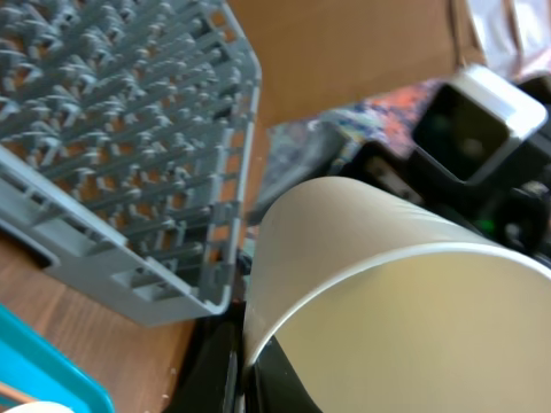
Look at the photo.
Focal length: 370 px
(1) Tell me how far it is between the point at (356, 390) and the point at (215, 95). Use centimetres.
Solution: Around 61.8 centimetres
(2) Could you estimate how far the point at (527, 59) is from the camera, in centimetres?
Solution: Around 77.8 centimetres
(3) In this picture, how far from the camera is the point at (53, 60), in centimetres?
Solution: Around 37.1 centimetres
